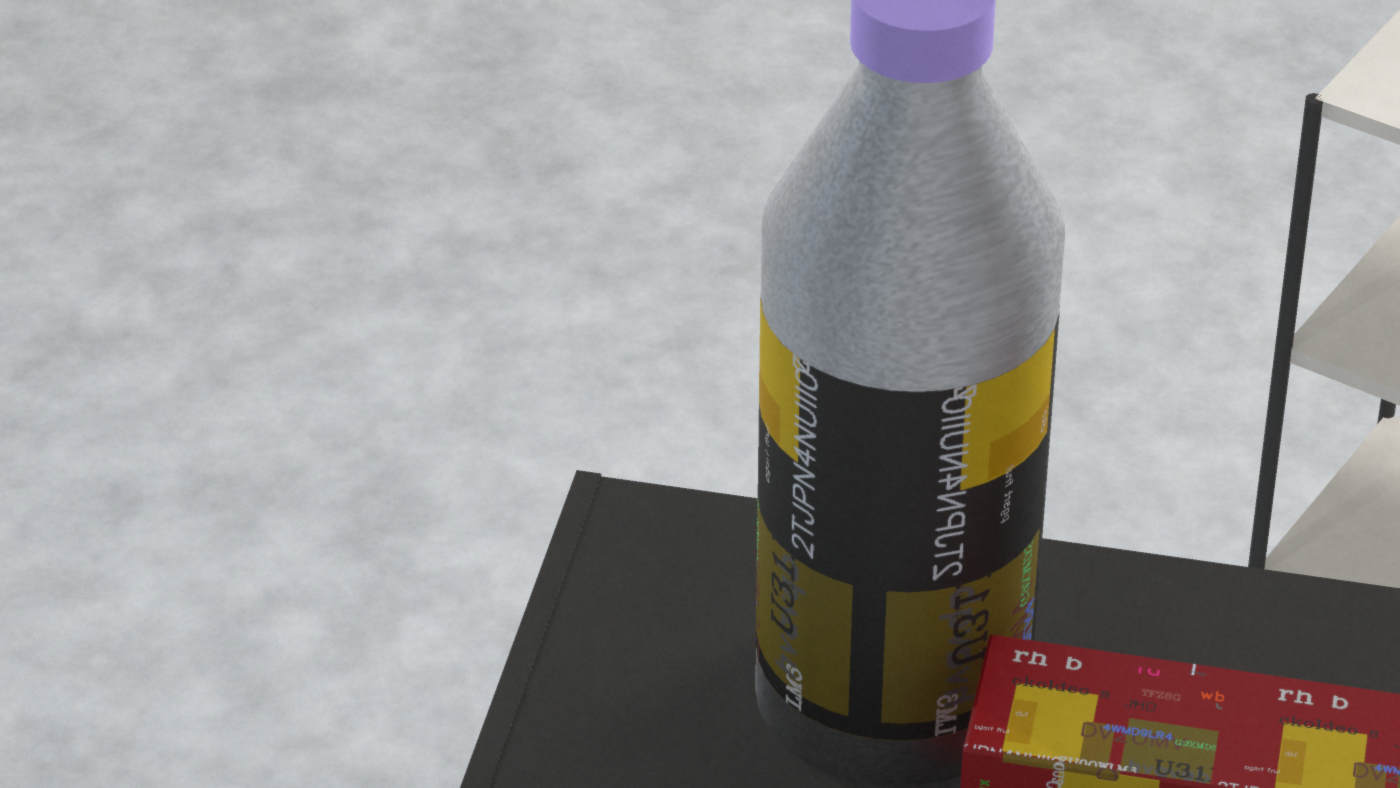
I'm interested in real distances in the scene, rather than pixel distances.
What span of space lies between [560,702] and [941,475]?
0.431 feet

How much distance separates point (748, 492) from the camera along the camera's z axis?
10.023 ft

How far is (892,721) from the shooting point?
2.891ft

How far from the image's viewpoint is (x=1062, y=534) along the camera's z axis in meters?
3.02

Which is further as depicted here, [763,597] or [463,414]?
[463,414]

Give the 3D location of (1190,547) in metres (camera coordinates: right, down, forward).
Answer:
(0.385, 0.121, 3.004)

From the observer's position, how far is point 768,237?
826 millimetres

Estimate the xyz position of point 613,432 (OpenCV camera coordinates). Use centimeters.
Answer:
(-7.0, 3.1, 311.3)

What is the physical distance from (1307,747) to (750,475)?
223.6 cm

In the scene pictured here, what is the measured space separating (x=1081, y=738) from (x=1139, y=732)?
0.043 ft

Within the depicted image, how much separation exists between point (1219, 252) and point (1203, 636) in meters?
2.40

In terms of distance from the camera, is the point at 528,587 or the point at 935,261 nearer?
the point at 935,261

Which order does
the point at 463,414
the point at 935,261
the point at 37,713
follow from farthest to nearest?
the point at 463,414 > the point at 37,713 > the point at 935,261

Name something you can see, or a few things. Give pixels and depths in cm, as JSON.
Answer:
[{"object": "bottle", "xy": [902, 401], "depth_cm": 82.1}]

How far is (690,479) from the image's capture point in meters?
3.07

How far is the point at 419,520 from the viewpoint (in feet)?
9.94

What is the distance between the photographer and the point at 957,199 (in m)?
0.80

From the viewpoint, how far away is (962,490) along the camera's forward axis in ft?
2.75
